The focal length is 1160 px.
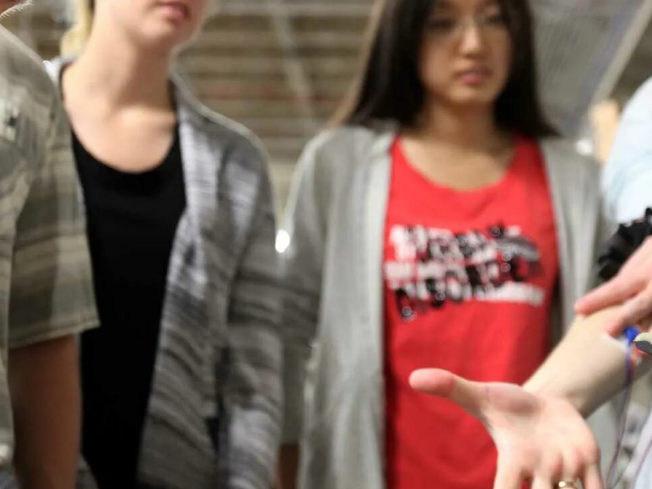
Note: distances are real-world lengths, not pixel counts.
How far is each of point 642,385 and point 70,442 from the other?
1.36 m

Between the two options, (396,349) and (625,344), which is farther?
(396,349)

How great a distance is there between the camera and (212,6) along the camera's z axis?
76.7 inches

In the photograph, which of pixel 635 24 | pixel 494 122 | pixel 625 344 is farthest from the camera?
pixel 635 24

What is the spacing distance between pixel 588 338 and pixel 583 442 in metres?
0.27

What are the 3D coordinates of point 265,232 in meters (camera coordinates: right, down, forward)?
(-0.09, -0.02, 1.75)

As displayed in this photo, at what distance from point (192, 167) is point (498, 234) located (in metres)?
0.46

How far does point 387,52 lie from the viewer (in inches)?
73.2

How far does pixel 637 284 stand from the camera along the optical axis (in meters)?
1.11

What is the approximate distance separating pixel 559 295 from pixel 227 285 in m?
0.49

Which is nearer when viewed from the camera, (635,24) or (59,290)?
(59,290)

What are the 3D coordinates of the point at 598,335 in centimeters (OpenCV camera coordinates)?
(27, 9, 116)

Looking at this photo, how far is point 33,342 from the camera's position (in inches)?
51.8

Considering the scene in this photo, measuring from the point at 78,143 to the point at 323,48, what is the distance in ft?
17.3

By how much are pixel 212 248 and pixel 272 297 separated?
0.14 m

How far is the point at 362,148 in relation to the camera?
181 cm

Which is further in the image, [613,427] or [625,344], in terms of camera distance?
[613,427]

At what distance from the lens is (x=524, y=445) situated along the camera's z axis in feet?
3.02

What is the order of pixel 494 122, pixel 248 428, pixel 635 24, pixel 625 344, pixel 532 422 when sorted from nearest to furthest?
pixel 532 422 → pixel 625 344 → pixel 248 428 → pixel 494 122 → pixel 635 24

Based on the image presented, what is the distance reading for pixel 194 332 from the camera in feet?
5.20

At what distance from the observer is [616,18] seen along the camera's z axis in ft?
18.1

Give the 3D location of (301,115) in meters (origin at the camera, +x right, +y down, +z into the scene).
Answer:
(-0.17, -0.87, 7.86)

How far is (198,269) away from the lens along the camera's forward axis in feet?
5.24
